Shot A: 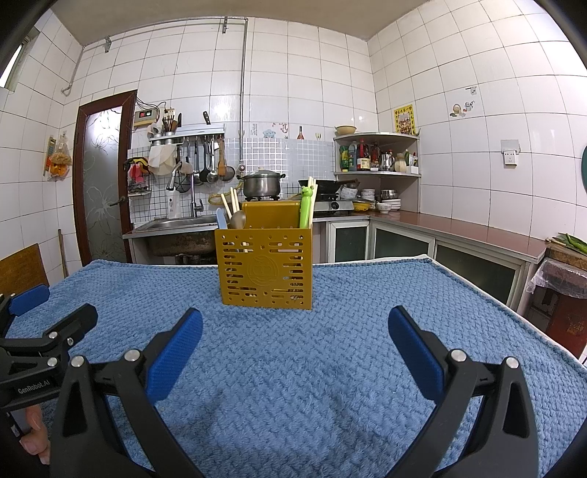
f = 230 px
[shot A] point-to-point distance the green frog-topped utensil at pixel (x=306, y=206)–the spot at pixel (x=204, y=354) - 26.5cm
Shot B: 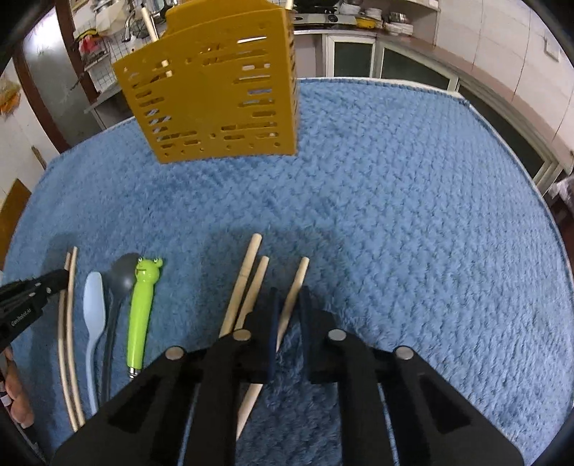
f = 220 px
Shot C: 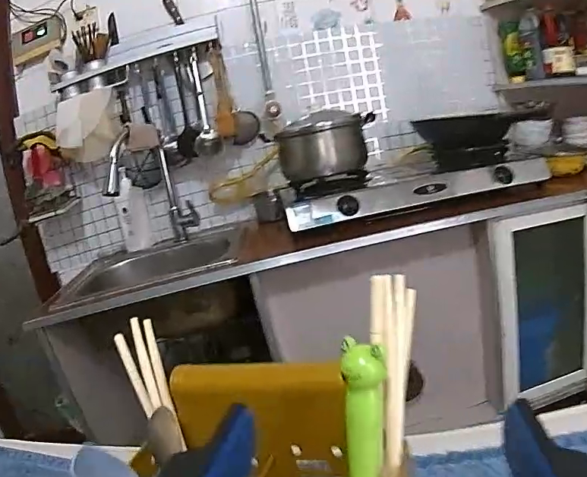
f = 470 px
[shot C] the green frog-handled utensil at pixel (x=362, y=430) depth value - 17.5cm
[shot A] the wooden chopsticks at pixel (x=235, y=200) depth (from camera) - 40.8cm
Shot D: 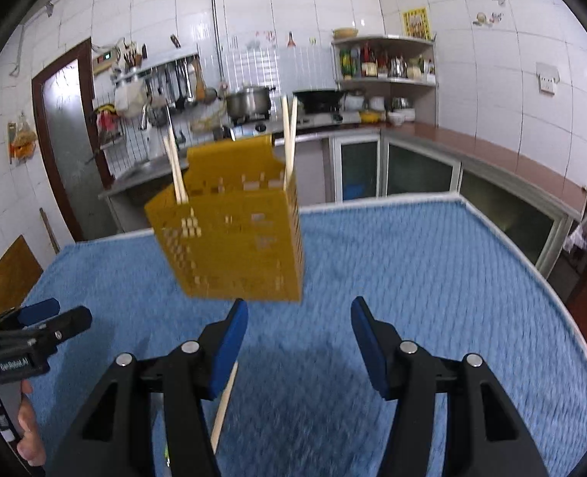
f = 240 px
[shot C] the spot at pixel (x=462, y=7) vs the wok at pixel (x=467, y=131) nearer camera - the wok at pixel (x=467, y=131)
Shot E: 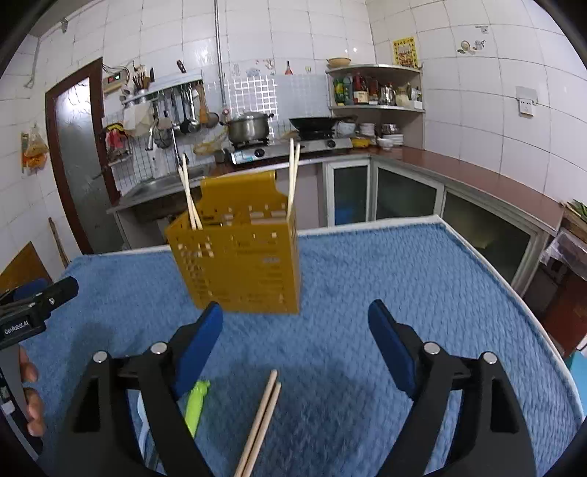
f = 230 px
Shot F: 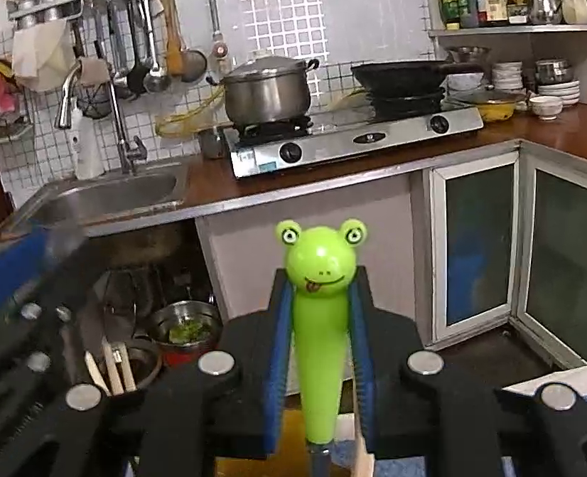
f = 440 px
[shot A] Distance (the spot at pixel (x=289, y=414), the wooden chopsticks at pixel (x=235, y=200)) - 35.6cm
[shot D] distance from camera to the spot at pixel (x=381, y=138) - 116.4cm
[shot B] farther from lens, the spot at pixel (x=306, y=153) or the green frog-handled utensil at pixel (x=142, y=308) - the spot at pixel (x=306, y=153)
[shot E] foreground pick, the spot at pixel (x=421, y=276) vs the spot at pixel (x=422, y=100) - the spot at pixel (x=421, y=276)
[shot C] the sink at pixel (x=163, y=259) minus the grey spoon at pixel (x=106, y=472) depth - 108.2cm
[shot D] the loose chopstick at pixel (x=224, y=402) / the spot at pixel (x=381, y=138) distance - 133.7cm
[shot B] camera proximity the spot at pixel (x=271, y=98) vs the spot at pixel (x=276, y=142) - the spot at pixel (x=271, y=98)
